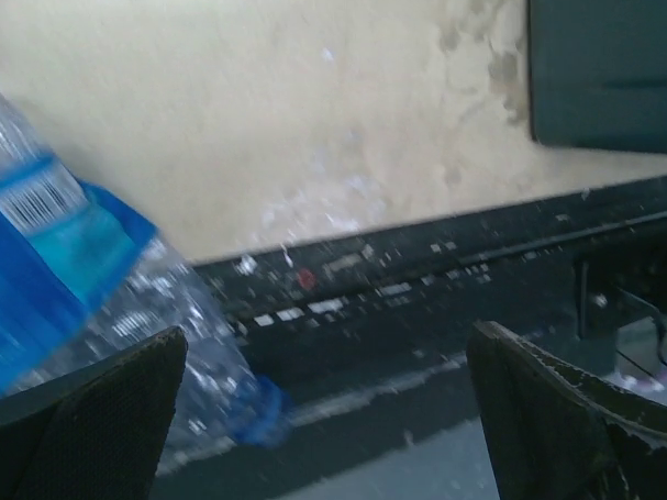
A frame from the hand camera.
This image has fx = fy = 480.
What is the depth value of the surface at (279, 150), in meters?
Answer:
0.247 meters
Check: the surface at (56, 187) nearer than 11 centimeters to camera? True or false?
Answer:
false
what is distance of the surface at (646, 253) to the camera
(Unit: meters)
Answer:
0.370 meters
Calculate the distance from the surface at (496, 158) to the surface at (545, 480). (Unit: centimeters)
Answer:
25.0 centimeters
